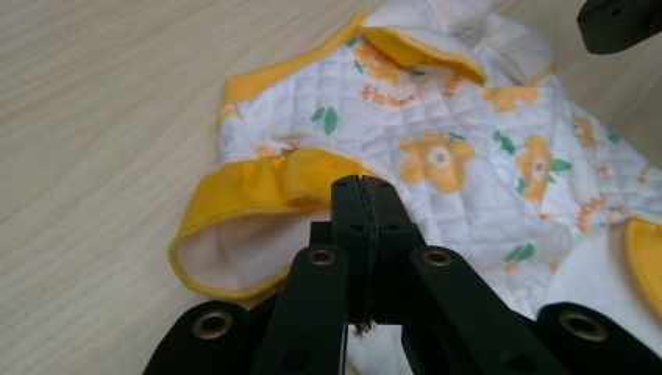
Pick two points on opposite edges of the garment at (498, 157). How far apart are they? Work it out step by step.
Real span ≈ 22.5 cm
Endpoints: (219, 142), (652, 166)
Span in the image = √((652 − 219)² + (166 − 142)²) = 434 px
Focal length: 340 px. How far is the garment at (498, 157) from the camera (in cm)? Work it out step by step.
Depth = focal length × real span / span in the image = 340 × 22.5 / 434 = 17.6 cm
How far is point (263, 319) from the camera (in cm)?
6.6
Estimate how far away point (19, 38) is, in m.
0.183
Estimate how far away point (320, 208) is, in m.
0.114
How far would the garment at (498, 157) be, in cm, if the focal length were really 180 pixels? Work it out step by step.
Depth = focal length × real span / span in the image = 180 × 22.5 / 434 = 9.3 cm
